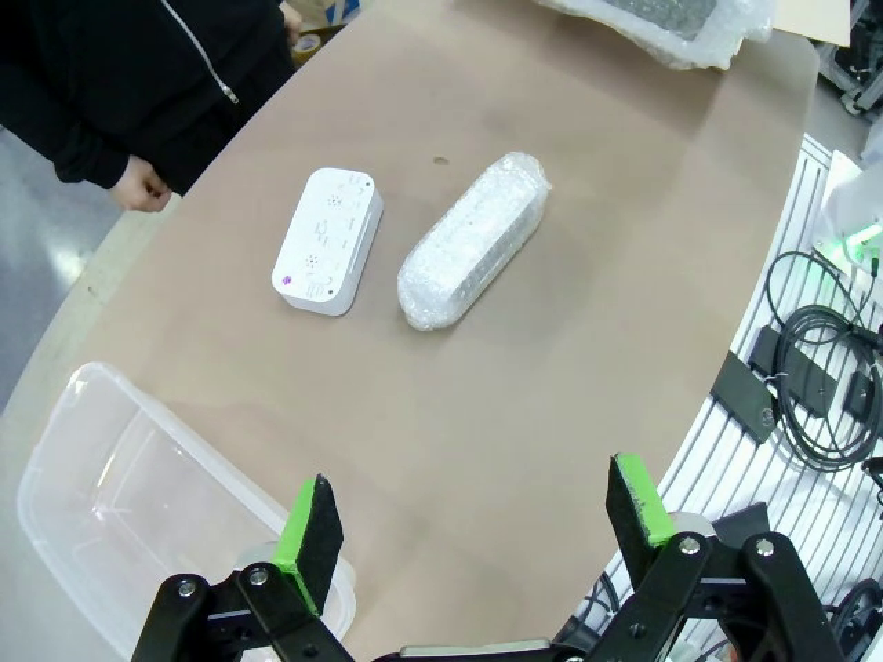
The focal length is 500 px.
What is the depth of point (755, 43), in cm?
53.7
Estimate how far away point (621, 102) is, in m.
0.52
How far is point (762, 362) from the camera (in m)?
0.57
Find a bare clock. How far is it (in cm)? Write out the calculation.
Location: (326, 240)
Edge pixels: (288, 226), (367, 252)
Size in pixels = √((367 - 288)² + (252 - 226)²) = 83 px
Actual size ≈ 8.0 cm
Distance = focal length × actual size / size in pixels = 500 × 8.0 / 83 = 48.2 cm
